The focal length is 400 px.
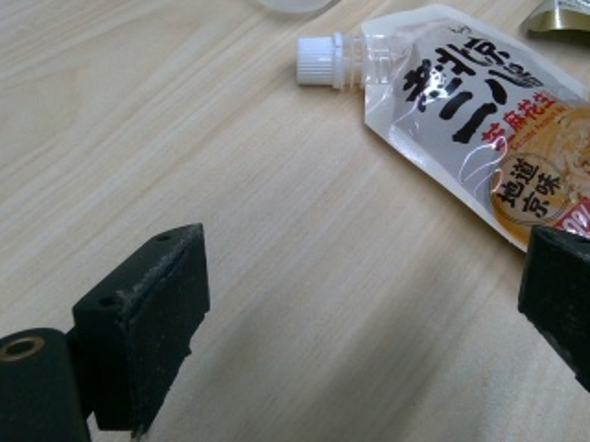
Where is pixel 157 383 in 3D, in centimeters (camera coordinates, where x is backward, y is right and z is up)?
(-7.3, -2.4, -2.9)

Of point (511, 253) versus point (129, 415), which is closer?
point (129, 415)

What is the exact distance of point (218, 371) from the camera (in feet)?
0.383

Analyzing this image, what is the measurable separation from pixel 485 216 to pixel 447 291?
29 mm

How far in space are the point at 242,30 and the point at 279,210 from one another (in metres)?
0.091

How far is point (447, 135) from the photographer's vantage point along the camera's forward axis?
138 millimetres

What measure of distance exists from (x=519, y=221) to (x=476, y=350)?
44 millimetres

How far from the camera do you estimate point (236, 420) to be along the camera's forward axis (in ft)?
0.364

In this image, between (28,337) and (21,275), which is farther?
(21,275)

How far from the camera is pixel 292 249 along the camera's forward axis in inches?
5.24

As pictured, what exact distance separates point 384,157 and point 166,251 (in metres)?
0.096

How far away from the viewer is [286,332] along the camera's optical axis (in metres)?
0.122

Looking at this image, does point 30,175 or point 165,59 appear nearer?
point 30,175

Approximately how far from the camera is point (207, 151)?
0.491 feet

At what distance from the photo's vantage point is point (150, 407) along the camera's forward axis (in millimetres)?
70

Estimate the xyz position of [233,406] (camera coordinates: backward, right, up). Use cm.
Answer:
(-11.3, -1.7, -5.1)

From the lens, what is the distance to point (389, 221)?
13.8 centimetres

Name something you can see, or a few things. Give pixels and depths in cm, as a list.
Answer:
- spouted sauce pouch (531, 150): 12.9 cm
